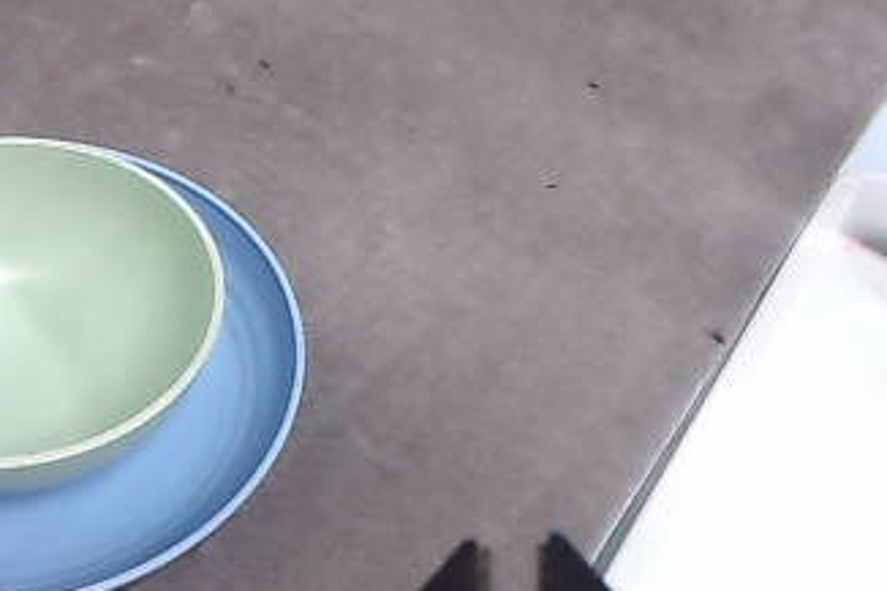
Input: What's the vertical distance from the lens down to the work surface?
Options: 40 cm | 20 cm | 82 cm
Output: 40 cm
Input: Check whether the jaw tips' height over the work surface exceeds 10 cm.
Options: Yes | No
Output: Yes
